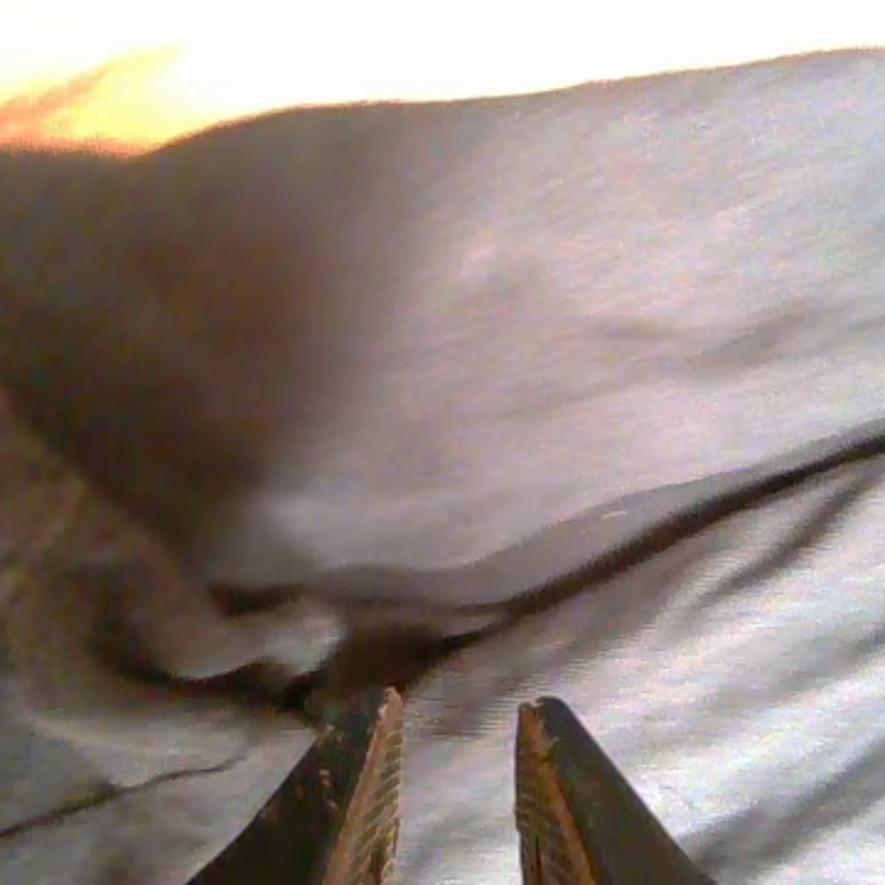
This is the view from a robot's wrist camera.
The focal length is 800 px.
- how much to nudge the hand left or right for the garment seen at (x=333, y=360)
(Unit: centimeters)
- 1.8 cm left
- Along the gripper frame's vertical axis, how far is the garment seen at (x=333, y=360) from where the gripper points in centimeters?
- 3.3 cm up
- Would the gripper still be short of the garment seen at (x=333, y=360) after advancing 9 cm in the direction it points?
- no
